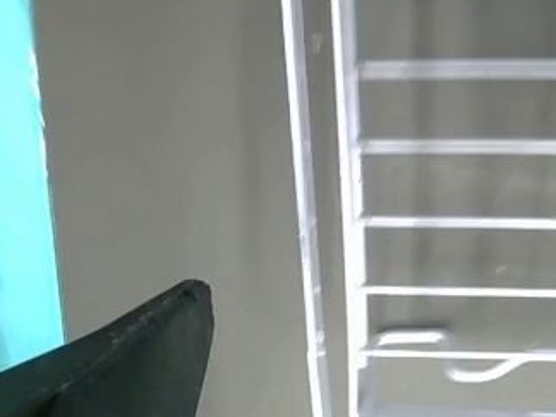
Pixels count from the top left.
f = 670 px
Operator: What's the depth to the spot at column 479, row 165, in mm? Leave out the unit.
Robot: 259
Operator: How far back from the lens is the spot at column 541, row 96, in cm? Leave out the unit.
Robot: 24.3
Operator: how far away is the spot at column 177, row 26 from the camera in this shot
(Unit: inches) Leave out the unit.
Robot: 10.5
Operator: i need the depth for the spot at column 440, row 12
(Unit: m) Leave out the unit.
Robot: 0.241
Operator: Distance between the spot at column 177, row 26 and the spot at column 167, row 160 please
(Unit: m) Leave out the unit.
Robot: 0.055
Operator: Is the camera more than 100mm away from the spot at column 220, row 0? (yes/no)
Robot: Yes.
